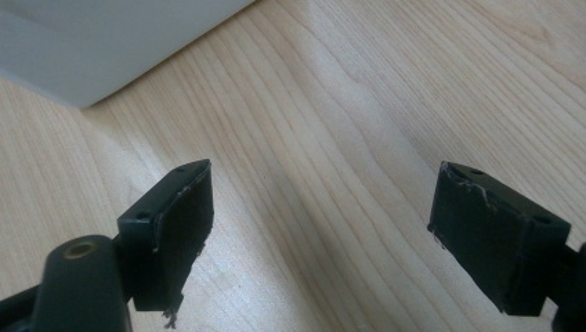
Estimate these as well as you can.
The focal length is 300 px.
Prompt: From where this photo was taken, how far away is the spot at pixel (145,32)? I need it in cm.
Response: Depth: 14 cm.

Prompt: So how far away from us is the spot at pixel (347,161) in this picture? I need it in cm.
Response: 15 cm from the camera.

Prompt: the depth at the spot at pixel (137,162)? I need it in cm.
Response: The camera is 16 cm from the spot at pixel (137,162).

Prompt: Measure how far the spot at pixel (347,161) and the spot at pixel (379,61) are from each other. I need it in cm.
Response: approx 6 cm

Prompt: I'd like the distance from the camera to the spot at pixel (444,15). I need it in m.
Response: That's 0.17 m.

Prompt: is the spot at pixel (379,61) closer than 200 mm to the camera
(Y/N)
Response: Y

